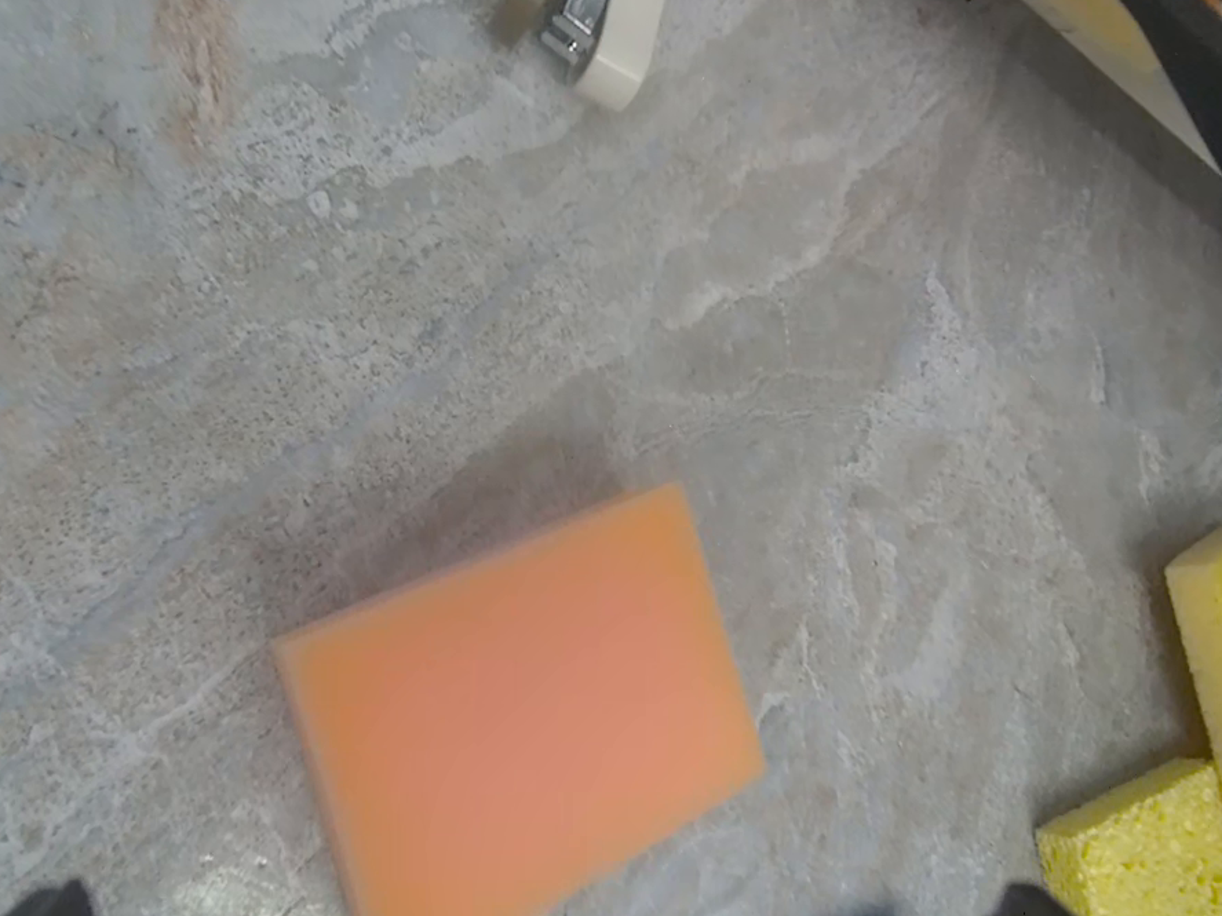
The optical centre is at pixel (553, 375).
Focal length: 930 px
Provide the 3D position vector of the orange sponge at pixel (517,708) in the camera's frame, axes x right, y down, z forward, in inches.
(-0.2, 2.4, 8.0)
